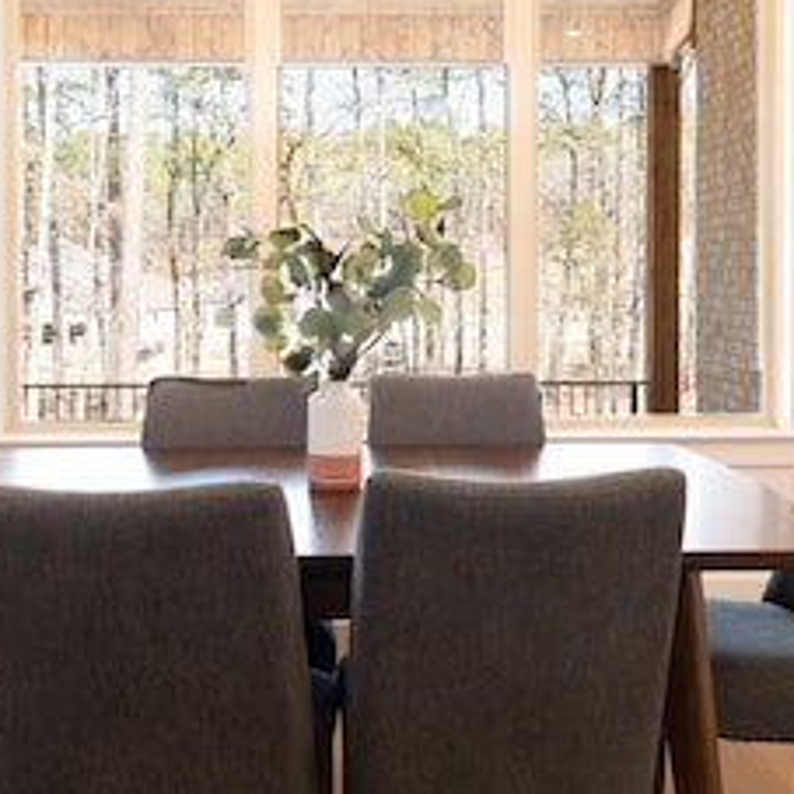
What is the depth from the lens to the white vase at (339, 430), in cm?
207.4
